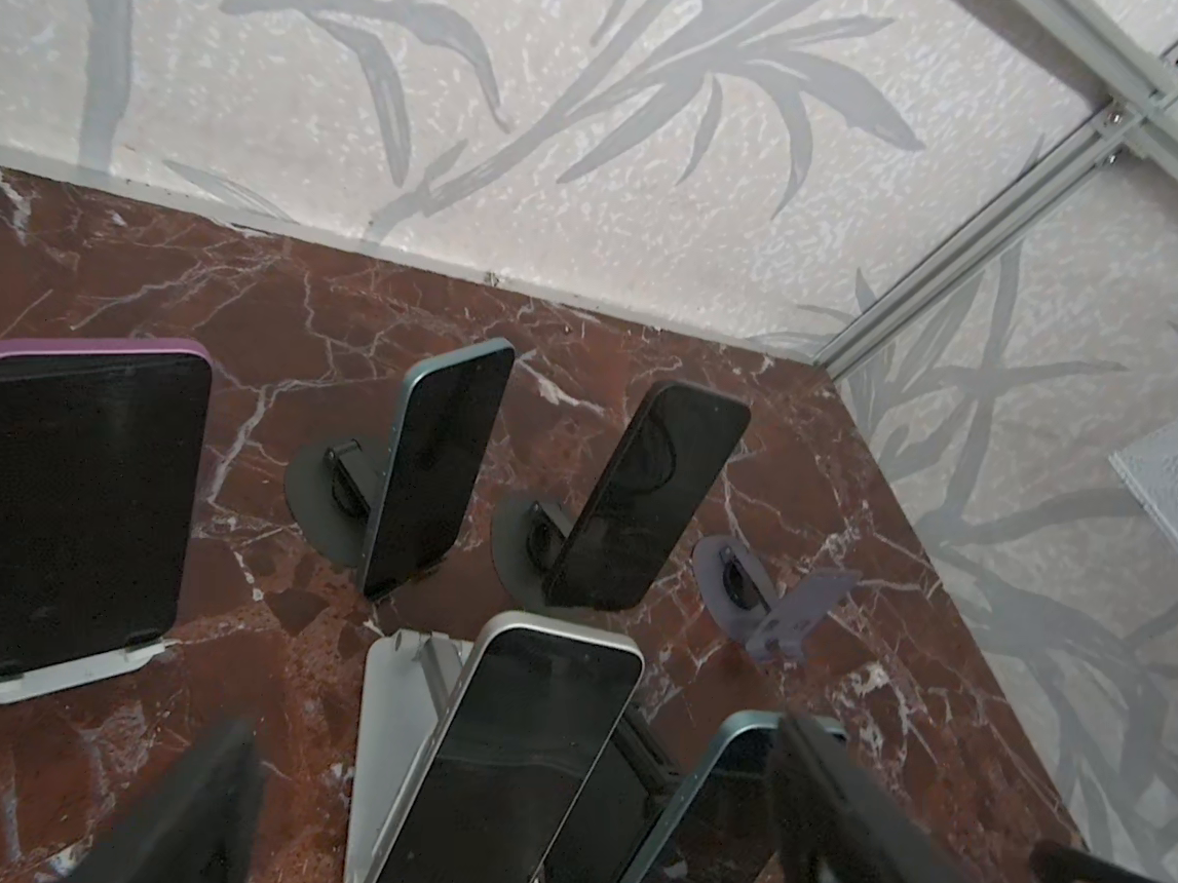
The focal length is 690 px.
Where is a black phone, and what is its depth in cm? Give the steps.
Position in the image: (687, 426)
Opposite edges: (586, 606), (708, 389)
Size in the image = sqrt((708 - 586)**2 + (606 - 389)**2) = 249 px
True size ~ 14.5 cm
Depth = focal length * true size / size in the image = 690 * 14.5 / 249 = 40.2 cm
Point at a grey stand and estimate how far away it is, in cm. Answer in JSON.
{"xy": [413, 669], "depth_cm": 36.3}
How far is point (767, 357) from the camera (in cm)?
78.4
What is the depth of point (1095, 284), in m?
0.671
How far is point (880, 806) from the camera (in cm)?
7.4
